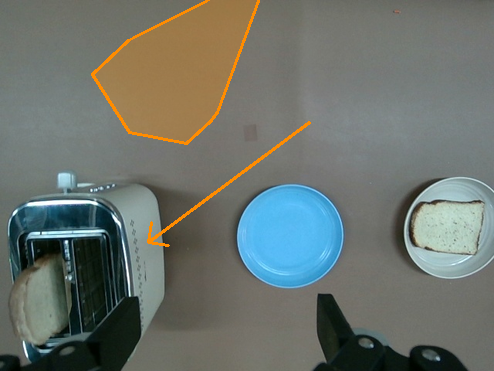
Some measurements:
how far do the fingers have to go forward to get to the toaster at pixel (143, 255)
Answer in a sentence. The forward distance from the fingertips along the gripper's pointing direction to the toaster at pixel (143, 255) is 27.9 centimeters.
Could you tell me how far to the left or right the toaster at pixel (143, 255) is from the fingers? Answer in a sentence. The side-to-side move that centers the gripper on the toaster at pixel (143, 255) is 15.0 centimeters left.
